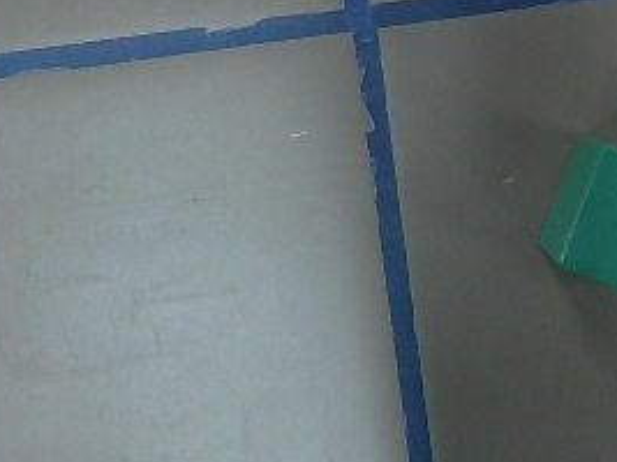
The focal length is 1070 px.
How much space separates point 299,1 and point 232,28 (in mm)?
30

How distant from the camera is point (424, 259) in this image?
445 millimetres

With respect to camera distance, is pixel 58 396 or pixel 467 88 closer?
pixel 467 88

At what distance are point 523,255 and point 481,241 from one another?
1.8 cm

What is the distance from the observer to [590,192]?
38.8 centimetres

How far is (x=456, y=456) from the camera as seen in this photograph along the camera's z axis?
0.458m

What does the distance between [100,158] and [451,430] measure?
0.186 meters

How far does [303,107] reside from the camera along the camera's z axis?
437 mm

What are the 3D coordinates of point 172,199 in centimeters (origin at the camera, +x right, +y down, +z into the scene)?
(-5.6, -1.3, 44.7)

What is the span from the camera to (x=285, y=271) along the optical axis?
449mm

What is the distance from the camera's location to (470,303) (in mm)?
446

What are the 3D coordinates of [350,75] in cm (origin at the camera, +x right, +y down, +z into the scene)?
(1.7, -6.4, 43.3)

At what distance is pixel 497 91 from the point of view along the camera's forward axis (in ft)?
1.413

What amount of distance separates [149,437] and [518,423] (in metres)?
0.157

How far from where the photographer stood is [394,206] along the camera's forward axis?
442 mm

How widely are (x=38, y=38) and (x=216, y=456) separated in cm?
19.0

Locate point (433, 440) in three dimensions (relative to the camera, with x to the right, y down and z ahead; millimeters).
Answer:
(53, 89, 458)

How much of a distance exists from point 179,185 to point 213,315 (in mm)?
56

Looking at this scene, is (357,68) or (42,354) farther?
(42,354)

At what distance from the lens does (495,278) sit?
444mm
